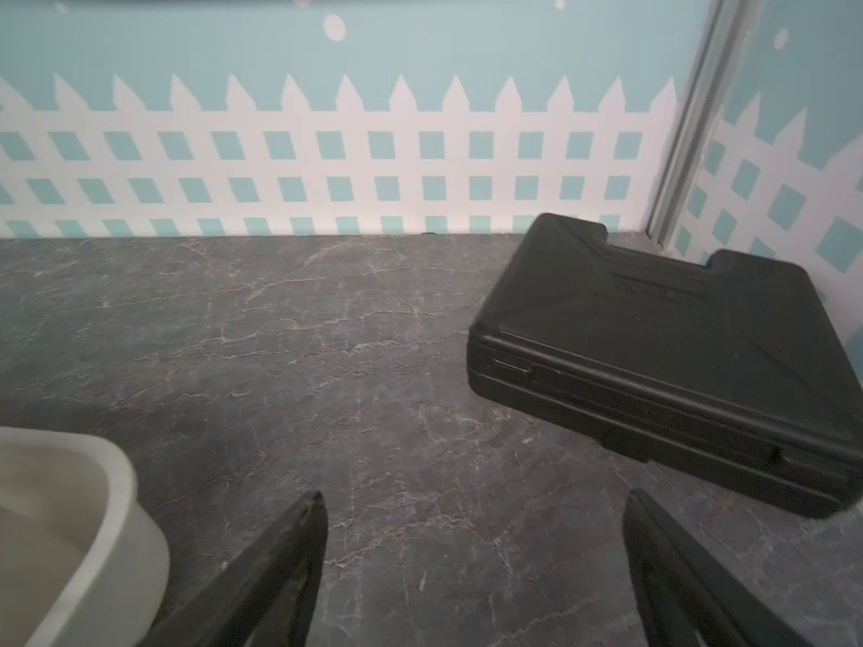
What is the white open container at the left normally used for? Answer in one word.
Storage

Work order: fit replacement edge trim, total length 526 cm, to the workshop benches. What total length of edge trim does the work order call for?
526 cm

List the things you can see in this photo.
There is a black plastic case, part of a white container, two dark gripper fingers, a dark marbled surface and panels with a white picket fence pattern.

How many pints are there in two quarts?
There are four pints in two quarts.

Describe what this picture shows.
A gripper's view of a dark marbled surface with a closed black case on the right and part of a white container on the left, in front of light blue panels printed with a white fence.

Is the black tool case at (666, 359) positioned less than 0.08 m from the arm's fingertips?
no

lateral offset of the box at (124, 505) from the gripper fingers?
0.141 m left

